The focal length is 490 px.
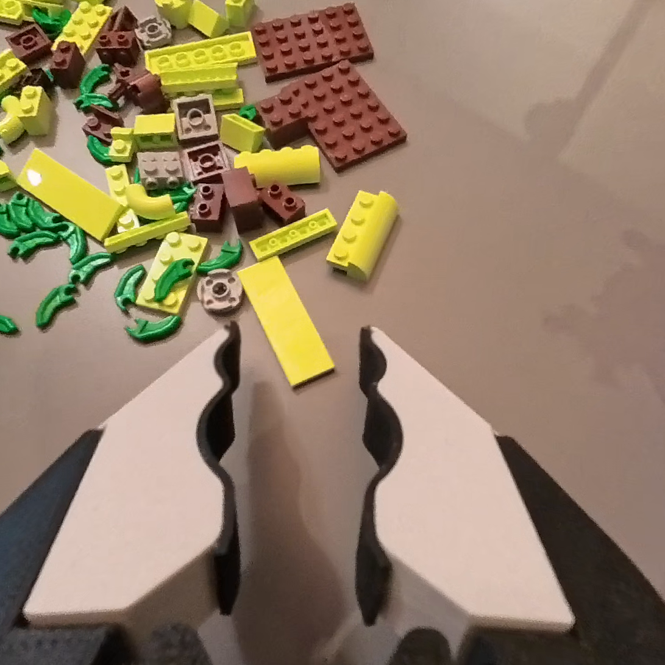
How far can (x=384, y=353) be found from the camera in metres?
0.12

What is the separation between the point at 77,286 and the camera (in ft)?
0.58

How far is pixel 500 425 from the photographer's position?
6.21 inches

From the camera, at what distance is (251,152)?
0.656 ft

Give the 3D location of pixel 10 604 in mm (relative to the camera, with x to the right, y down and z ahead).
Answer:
(-42, 35, 58)

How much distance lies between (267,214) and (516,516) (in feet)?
0.48

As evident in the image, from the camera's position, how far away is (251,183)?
178 millimetres

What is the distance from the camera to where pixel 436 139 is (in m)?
0.21

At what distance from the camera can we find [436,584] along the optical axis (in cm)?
6.5

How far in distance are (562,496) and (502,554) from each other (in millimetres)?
18

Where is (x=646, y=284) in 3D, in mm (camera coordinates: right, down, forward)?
(108, -16, 179)

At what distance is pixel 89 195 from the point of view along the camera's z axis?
18.6 cm

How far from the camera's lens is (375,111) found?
209 millimetres

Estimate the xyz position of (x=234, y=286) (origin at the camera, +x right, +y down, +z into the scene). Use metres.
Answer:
(-0.036, -0.016, 0.176)
